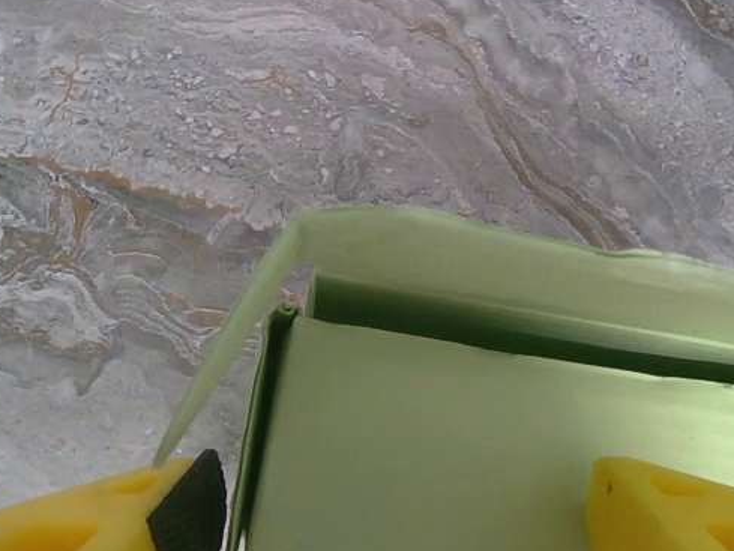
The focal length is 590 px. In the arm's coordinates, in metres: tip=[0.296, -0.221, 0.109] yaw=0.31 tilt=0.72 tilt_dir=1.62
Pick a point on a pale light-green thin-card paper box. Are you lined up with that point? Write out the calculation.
Pale light-green thin-card paper box: at (464, 362)
Where the gripper would land, going straight down: (401, 491)
Gap right in the image ≈ 0.009 m
Gap up in the image ≈ 0.020 m
Image right, in the arm's axes = (cos(yaw), sin(yaw)) = (cos(0.31), sin(0.31)) = (0.952, 0.305)
Image up, in the arm's axes = (-sin(yaw), cos(yaw)) = (-0.305, 0.952)
Move = gap right × image right + gap up × image up = 0.009 × (0.952, 0.305) + 0.020 × (-0.305, 0.952) = (0.002, 0.022) m
Target = tip + move = (0.296, -0.221) + (0.002, 0.022) = (0.298, -0.199) m
Length of the move = √(0.002² + 0.022²) = 0.022 m
Lined up (within 0.02 m)? 0.022 ≥ 0.02, so no
